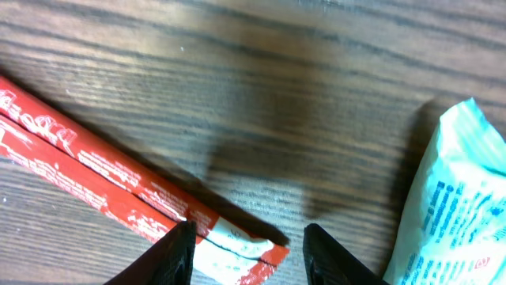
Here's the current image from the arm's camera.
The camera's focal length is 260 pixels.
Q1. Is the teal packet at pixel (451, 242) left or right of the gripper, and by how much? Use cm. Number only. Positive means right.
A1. 6.0

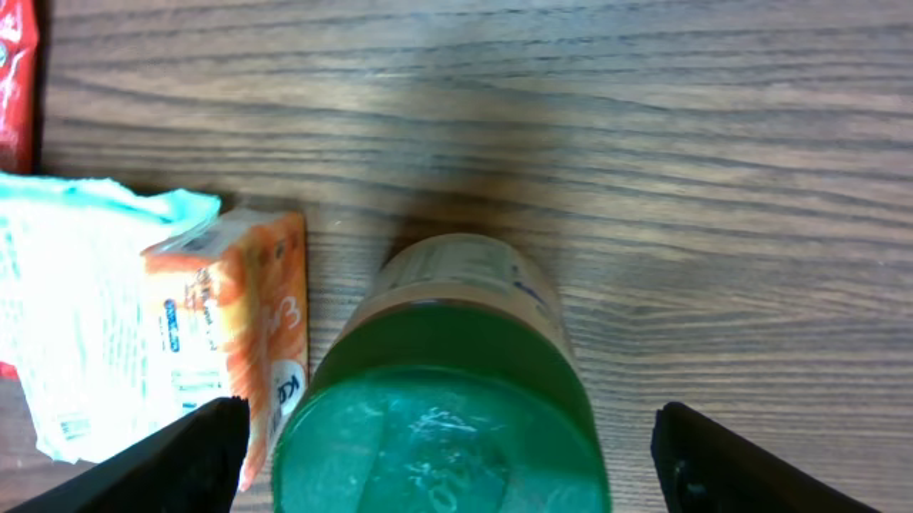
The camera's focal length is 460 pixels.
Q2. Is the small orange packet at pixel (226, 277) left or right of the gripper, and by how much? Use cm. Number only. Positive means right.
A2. -5.7

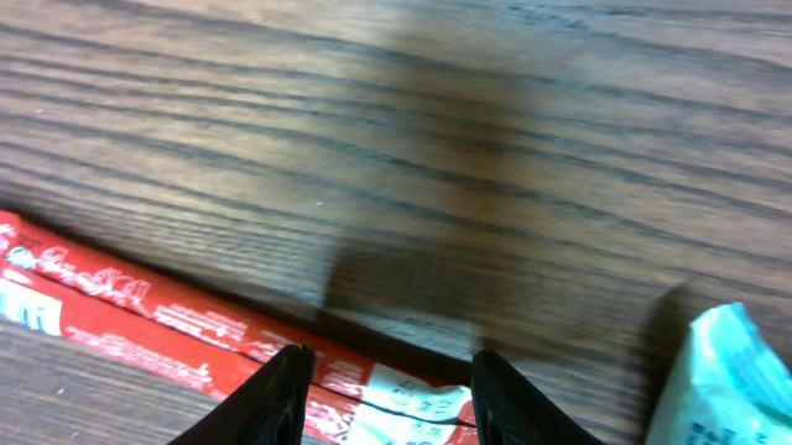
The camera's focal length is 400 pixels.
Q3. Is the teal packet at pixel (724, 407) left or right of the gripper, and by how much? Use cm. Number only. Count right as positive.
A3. 6.0

